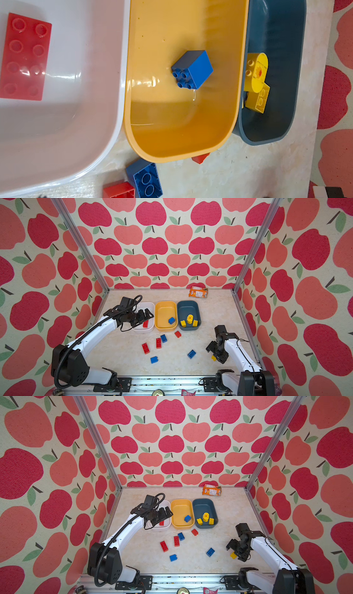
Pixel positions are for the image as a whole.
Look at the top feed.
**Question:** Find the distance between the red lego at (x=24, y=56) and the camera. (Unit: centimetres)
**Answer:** 17.6 cm

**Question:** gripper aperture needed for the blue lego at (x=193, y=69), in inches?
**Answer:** 2.1 in

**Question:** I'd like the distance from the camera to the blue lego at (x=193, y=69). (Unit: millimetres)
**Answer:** 267 mm

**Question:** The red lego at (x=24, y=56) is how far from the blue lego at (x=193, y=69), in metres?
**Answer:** 0.180 m

